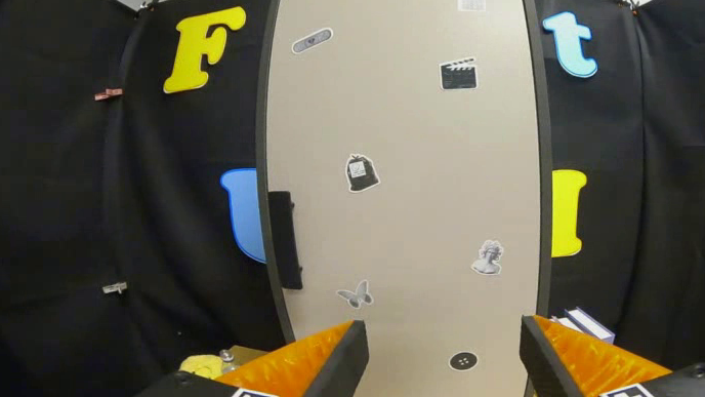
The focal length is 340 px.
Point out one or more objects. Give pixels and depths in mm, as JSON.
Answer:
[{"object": "closed shoe cabinet door", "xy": [406, 207], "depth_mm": 389}]

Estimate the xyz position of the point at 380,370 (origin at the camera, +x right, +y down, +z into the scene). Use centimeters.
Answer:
(2.4, 29.3, 44.1)

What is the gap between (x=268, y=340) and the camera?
944 millimetres

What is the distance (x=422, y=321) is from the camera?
409mm

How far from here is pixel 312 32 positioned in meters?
0.393

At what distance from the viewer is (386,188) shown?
392 mm

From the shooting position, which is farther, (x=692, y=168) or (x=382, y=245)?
(x=692, y=168)

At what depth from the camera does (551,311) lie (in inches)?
34.97

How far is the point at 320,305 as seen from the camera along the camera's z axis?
434 millimetres

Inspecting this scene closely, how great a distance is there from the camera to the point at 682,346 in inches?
18.99

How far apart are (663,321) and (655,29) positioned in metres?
1.021

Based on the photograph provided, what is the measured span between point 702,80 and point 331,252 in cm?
95.5

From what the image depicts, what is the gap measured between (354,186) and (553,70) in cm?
79.8

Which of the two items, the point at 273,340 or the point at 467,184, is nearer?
the point at 467,184

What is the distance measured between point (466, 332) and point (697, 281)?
2.304 feet

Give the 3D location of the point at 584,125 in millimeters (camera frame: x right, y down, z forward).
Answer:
(665, -245, 787)

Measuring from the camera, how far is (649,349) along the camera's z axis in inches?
24.17
